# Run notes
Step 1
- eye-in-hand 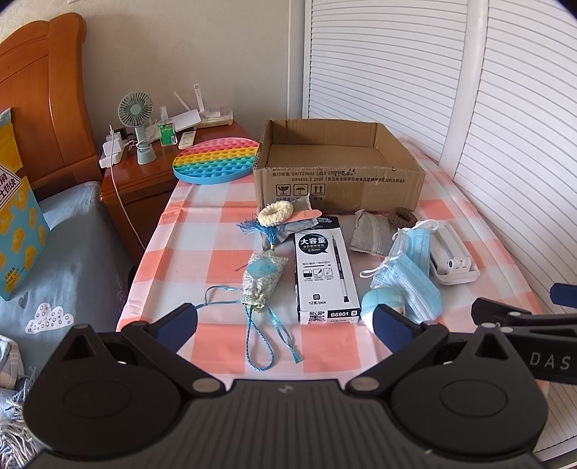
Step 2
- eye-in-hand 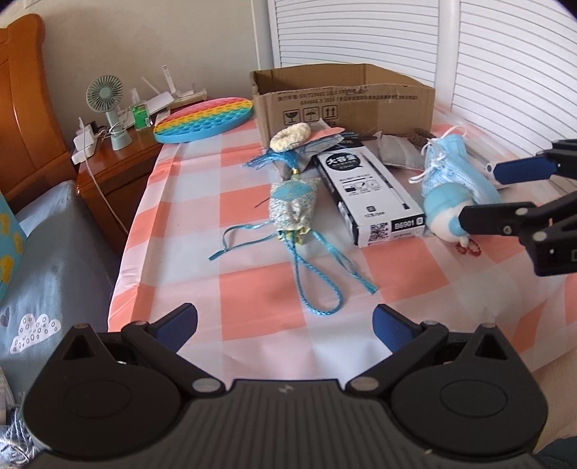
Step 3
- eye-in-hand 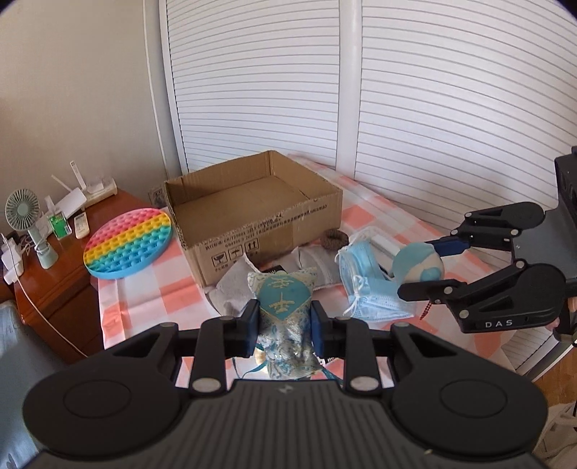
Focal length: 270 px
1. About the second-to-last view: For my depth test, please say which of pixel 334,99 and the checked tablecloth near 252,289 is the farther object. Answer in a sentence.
Between the checked tablecloth near 252,289 and pixel 334,99, the one that lies farther from the camera is pixel 334,99.
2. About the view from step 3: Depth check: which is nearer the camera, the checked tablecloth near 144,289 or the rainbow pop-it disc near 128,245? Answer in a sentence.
Looking at the checked tablecloth near 144,289 and the rainbow pop-it disc near 128,245, what sits nearer the lens is the checked tablecloth.
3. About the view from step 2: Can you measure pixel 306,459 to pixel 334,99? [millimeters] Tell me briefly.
Straight-line distance, pixel 306,459 to pixel 334,99: 341 mm.
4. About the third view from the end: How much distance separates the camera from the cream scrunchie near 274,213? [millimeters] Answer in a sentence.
The estimated depth of the cream scrunchie near 274,213 from the camera is 335 mm.
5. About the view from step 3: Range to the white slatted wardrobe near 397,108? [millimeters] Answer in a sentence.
The white slatted wardrobe near 397,108 has a depth from the camera of 486 mm.
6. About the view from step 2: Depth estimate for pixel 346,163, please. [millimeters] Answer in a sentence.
The distance from the camera to pixel 346,163 is 263 mm.
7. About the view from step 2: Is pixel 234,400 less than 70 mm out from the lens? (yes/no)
yes
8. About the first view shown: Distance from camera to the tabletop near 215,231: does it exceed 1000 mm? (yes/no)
no
